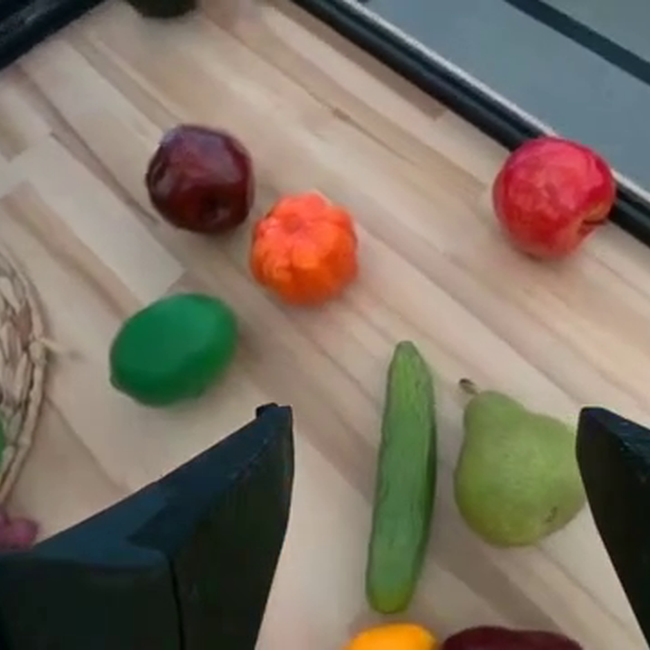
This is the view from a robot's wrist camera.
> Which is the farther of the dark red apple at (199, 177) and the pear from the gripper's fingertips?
the dark red apple
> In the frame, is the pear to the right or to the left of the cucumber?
right
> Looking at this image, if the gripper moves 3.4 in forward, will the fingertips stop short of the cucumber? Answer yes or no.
yes
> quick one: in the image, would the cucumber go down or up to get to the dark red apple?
up
